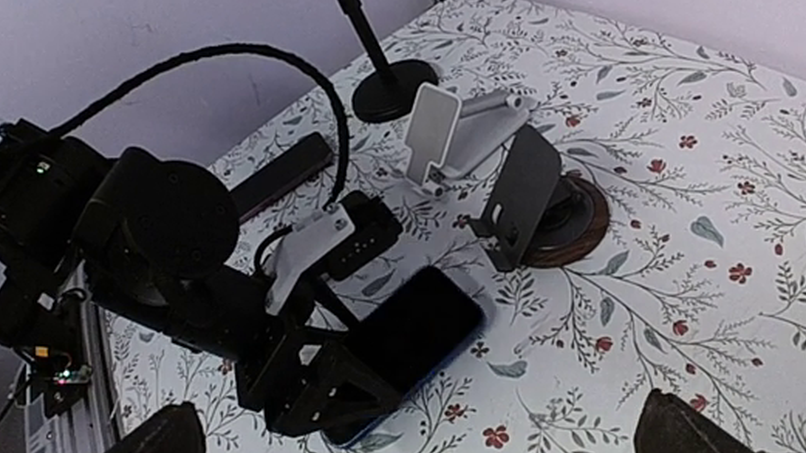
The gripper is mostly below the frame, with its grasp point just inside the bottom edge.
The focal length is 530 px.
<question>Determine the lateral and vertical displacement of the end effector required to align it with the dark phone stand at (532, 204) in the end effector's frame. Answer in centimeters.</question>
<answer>Move the gripper 8.6 centimeters to the right and 9.6 centimeters down.</answer>
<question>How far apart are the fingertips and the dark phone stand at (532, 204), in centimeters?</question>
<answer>Distance is 29.3 centimeters.</answer>
